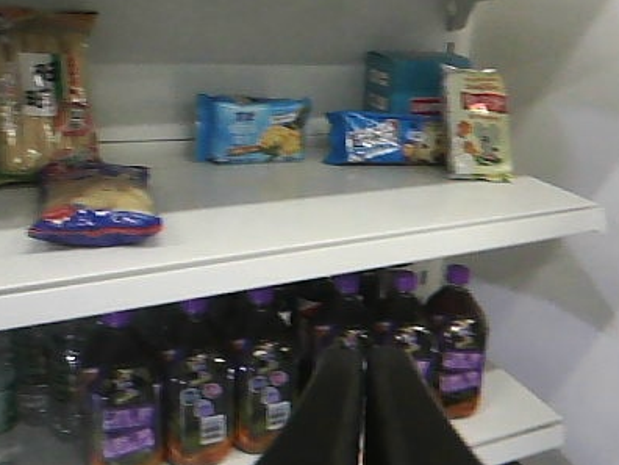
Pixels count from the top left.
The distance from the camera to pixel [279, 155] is 1.041 meters.
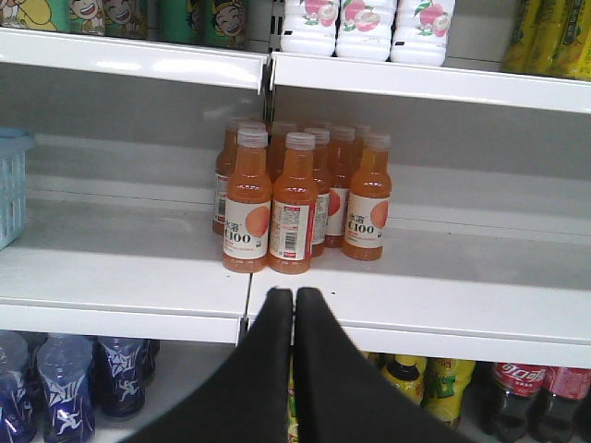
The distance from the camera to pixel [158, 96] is 0.797 meters.
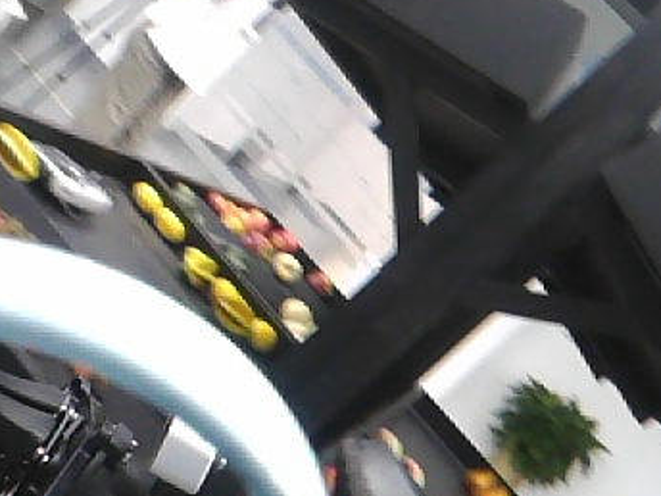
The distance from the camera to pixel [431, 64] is 0.962 meters.
